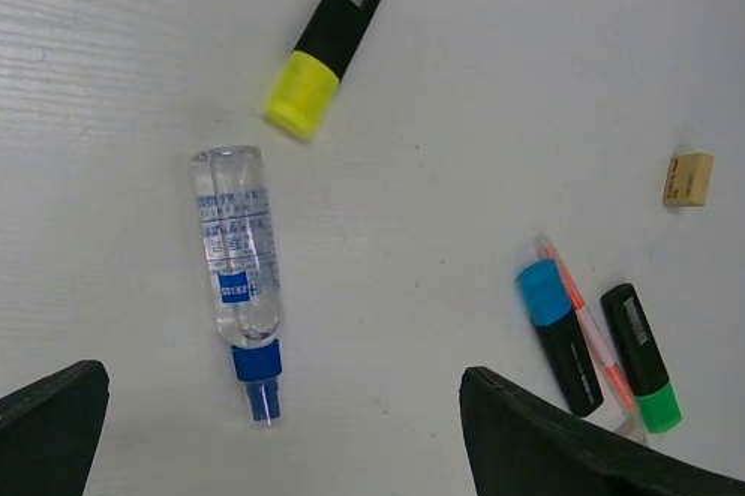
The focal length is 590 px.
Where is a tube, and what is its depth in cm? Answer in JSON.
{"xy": [236, 262], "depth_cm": 25.8}
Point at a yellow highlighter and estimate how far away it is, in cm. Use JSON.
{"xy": [329, 42], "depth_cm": 27.7}
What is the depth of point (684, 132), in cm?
38.7
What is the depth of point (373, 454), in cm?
32.5
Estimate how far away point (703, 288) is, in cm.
40.9
